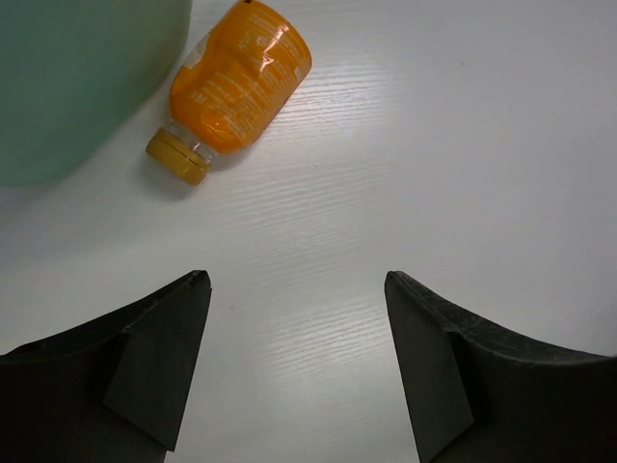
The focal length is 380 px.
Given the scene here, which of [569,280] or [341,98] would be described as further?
[569,280]

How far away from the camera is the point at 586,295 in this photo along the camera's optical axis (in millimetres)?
391

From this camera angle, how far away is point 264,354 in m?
0.290

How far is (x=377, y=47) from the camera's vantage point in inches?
12.06

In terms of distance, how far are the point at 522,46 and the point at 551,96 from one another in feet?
0.189

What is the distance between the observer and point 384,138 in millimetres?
312

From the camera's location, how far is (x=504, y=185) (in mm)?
351

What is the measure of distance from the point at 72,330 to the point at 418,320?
0.089 metres

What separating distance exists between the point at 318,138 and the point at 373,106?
55 mm

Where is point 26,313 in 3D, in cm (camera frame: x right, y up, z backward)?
(-18.4, -4.9, -24.1)

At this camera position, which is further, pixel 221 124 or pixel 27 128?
pixel 221 124

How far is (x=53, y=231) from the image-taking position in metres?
0.244

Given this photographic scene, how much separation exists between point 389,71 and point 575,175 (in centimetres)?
22.5

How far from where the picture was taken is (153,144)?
233mm

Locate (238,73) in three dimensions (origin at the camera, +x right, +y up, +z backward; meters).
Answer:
(-0.043, 0.097, -0.222)

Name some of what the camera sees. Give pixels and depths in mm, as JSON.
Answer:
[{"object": "orange bottle", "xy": [242, 82], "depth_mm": 223}, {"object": "bin wall", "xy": [67, 77], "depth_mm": 136}]

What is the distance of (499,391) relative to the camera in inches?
2.46

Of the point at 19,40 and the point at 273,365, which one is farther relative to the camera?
the point at 273,365
